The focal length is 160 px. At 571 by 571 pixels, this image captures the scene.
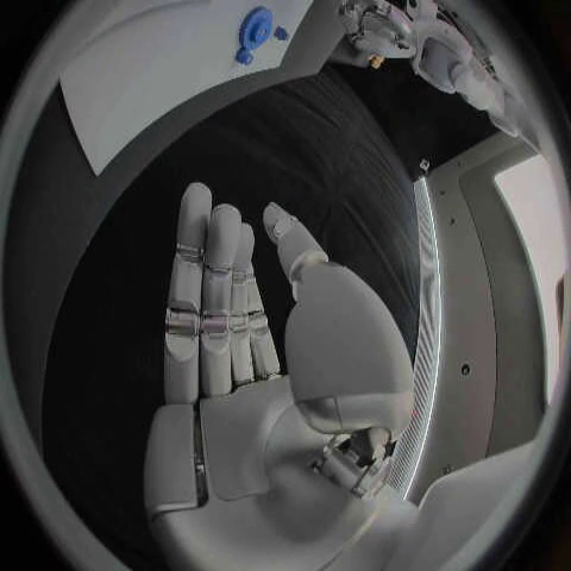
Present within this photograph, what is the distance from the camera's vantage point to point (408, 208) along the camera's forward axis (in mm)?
1438

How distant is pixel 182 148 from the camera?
190 mm
